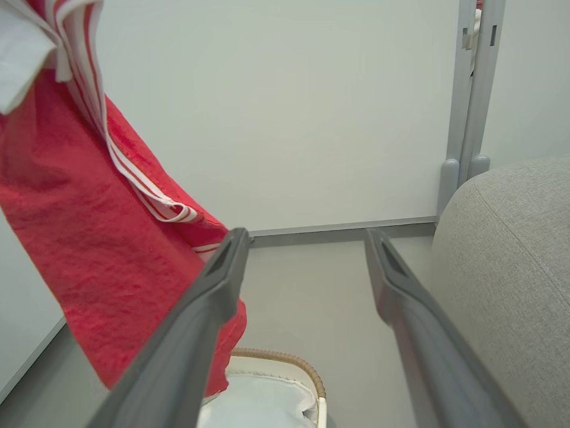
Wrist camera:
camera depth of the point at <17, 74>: 14.2cm
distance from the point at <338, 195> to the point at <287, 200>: 13.4cm
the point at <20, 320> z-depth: 60.5cm
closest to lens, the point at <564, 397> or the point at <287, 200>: the point at <564, 397>
